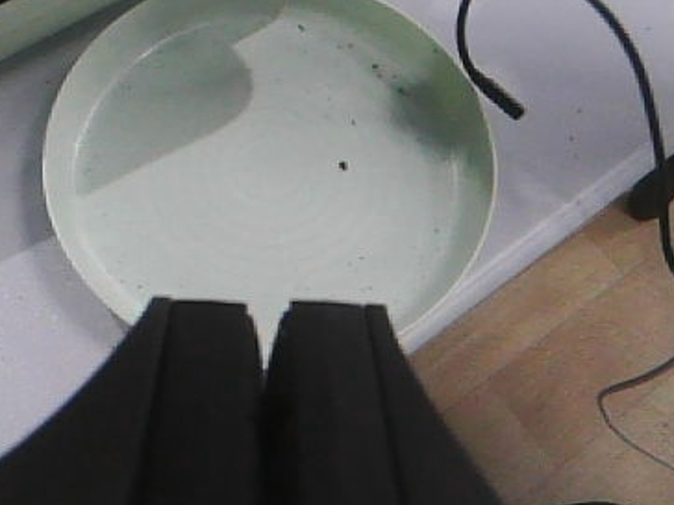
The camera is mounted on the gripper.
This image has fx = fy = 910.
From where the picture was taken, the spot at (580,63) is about 0.427m away.
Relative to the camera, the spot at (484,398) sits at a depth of 1.171m.
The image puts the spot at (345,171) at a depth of 0.386m.
